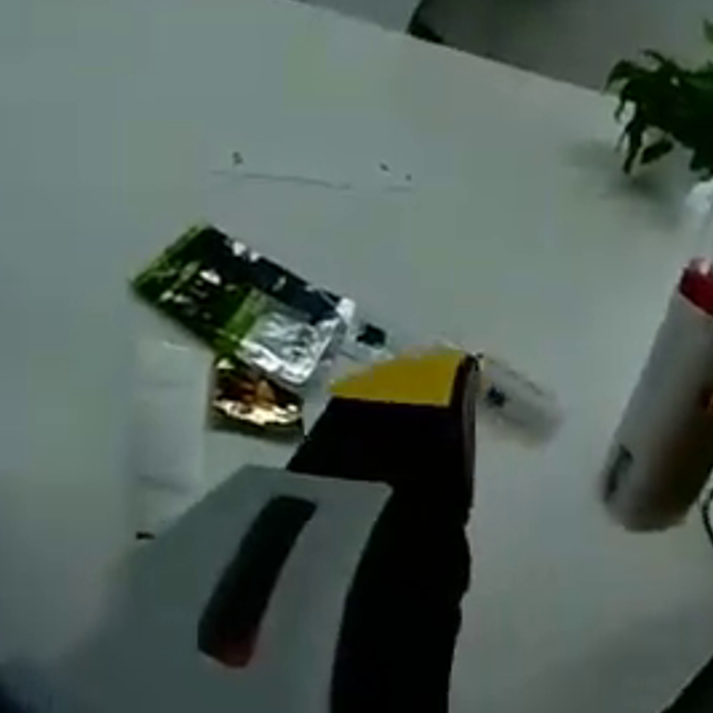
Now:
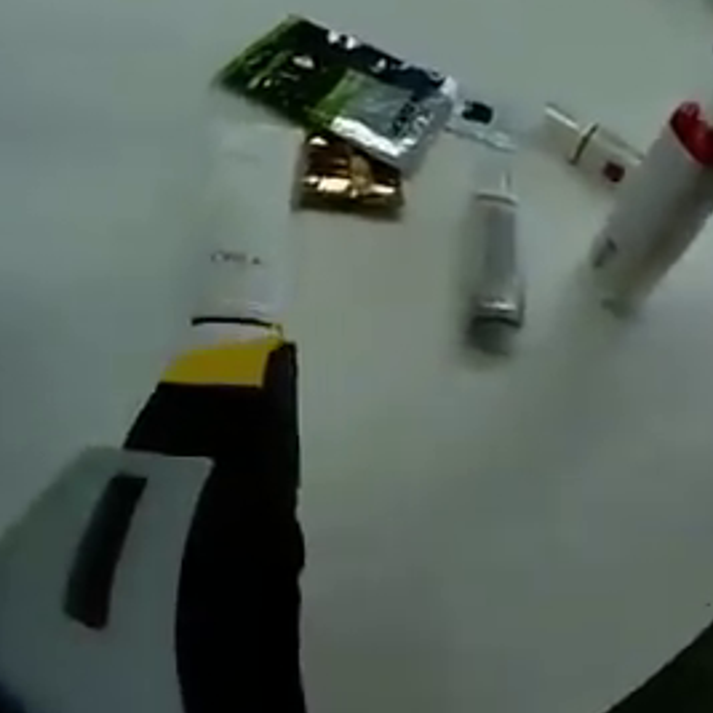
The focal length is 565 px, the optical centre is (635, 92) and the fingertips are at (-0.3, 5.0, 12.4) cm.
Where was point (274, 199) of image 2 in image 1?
[189, 424]
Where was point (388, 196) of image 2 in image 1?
[290, 423]
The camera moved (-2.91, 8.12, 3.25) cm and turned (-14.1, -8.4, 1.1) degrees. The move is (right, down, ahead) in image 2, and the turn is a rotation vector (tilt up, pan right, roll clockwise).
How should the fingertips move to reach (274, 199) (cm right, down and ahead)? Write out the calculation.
Same point in image 1: (189, 424)
Lens distortion: too large to triangulate
Estimated depth ≈ 25.5 cm
Right of the camera ≈ -19.5 cm
Down from the camera ≈ 5.8 cm
From the fingertips = (right, down, depth) - fingertips = (-19.5, 5.8, 25.5) - (-0.3, 5.0, 12.4) = (-19.2, 0.8, 13.1) cm
Between the fingers? no
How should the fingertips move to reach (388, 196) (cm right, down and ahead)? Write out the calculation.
Same point in image 1: (290, 423)
Lens distortion: too large to triangulate
Estimated depth ≈ 30.5 cm
Right of the camera ≈ -14.5 cm
Down from the camera ≈ 6.1 cm
From the fingertips = (right, down, depth) - fingertips = (-14.5, 6.1, 30.5) - (-0.3, 5.0, 12.4) = (-14.2, 1.1, 18.1) cm
Between the fingers? no
